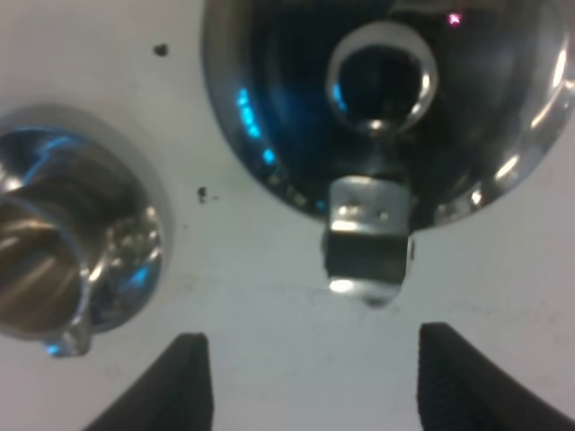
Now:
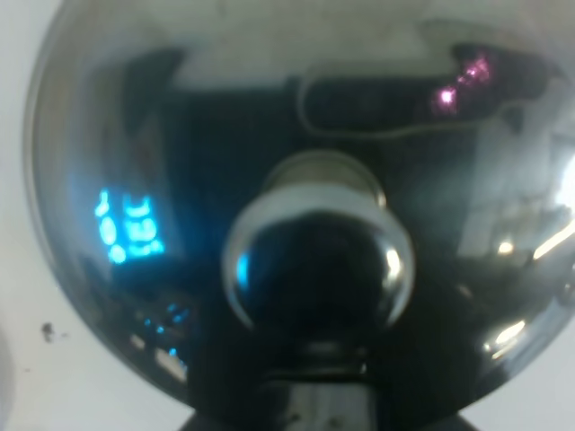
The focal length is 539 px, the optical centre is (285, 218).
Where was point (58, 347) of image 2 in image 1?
[210, 207]
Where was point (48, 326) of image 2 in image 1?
[202, 189]
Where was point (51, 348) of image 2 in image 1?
[204, 208]
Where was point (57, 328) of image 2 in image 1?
[209, 191]
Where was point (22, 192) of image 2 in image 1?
[189, 77]
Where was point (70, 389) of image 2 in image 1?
[217, 243]
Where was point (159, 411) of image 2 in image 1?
[285, 265]
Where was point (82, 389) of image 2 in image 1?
[226, 243]
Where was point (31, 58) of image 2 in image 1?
out of view
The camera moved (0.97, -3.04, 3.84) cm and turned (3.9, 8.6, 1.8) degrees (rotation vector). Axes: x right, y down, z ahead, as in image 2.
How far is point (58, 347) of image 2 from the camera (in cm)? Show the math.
In image 1: (210, 207)
Lens distortion: small
Without the rotation = (210, 207) rotated by (-3.9, -8.6, -1.8) degrees = (125, 248)
Shift in y = 248 - 347 = -99 px
Pixels from centre = 248 - 218 = 30 px
Depth = (focal length · move down - pixels from centre · move ahead) / shift = (539 · (-3.04) - 30 · 3.84) / (-99) = (-1638.56 - 115.2) / (-99) = -1753.76 / (-99) = 17.7 cm
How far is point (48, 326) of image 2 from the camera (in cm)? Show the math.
In image 1: (202, 189)
Lens distortion: small
Without the rotation = (202, 189) rotated by (-3.9, -8.6, -1.8) degrees = (116, 229)
Shift in y = 229 - 326 = -97 px
Pixels from centre = 229 - 218 = 11 px
Depth = (focal length · move down - pixels from centre · move ahead) / shift = (539 · (-3.04) - 11 · 3.84) / (-97) = (-1638.56 - 42.24) / (-97) = -1680.8 / (-97) = 17.3 cm
